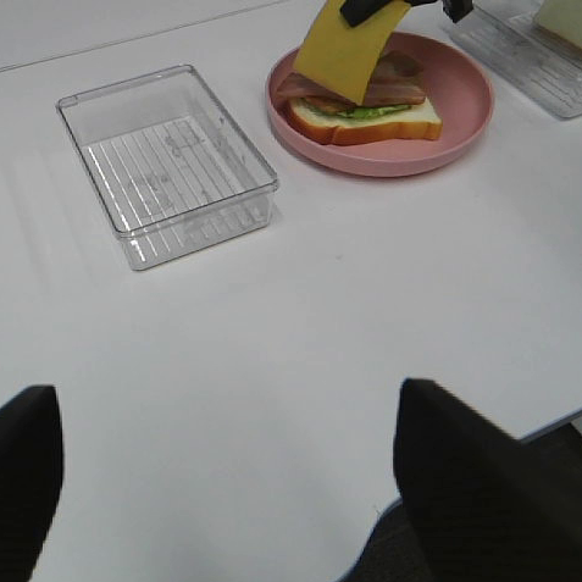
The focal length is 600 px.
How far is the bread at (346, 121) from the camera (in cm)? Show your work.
Real size ≈ 13.5 cm
Opposite edges: (289, 121), (440, 122)
Size in the image = √((440 - 289)² + (122 - 121)²) = 151 px
Depth = focal length · real size / size in the image = 600 · 13.5 / 151 = 53.6 cm
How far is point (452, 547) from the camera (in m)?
0.10
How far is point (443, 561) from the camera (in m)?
0.10
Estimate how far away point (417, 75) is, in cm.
58.2
